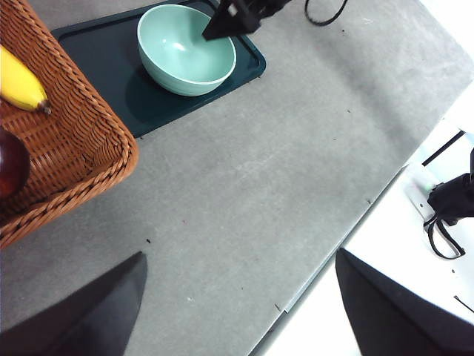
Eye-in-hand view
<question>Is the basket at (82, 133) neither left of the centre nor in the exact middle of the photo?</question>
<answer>no</answer>
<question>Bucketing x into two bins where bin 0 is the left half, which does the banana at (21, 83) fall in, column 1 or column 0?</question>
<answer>column 0</answer>
